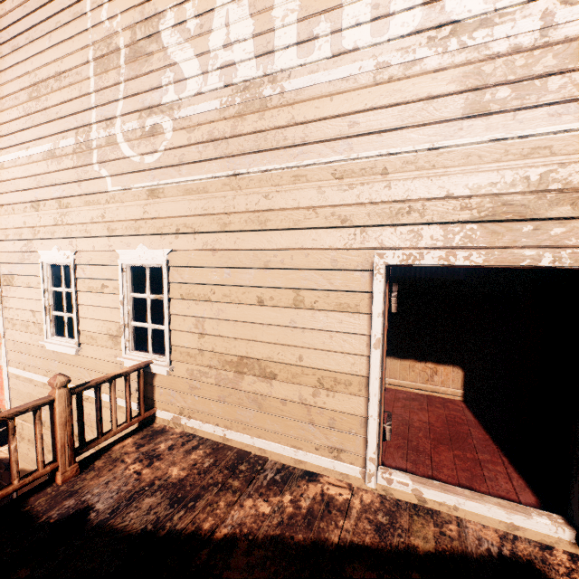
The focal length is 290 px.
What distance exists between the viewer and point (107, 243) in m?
4.33

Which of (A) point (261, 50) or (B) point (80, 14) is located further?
(B) point (80, 14)

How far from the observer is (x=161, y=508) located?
107 inches

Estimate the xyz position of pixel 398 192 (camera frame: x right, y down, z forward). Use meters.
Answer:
(1.00, -0.89, 2.66)

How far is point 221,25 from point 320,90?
1525 millimetres

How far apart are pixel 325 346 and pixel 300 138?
2.18 metres

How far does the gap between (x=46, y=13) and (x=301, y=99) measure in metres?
4.78

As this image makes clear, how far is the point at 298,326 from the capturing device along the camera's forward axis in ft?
10.4

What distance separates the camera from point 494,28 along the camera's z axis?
90.1 inches

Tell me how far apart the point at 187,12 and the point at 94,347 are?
4.81 m

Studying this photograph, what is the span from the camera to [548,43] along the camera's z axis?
7.12 ft

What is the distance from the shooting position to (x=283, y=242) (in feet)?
10.4

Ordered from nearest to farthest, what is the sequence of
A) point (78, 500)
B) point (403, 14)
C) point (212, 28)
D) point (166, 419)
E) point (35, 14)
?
1. point (403, 14)
2. point (78, 500)
3. point (212, 28)
4. point (166, 419)
5. point (35, 14)

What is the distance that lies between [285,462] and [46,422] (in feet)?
16.2

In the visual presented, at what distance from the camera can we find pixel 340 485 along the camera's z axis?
3037mm

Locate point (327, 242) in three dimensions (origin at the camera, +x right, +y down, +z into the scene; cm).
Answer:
(39, -48, 297)

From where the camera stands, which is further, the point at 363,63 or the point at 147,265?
the point at 147,265

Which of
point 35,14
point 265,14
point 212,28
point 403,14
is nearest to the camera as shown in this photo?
point 403,14

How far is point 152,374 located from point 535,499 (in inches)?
181

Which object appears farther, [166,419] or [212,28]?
[166,419]

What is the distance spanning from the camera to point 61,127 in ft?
14.9

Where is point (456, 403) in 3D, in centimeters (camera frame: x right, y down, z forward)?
(268, 182, 465)

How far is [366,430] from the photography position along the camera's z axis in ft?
9.72
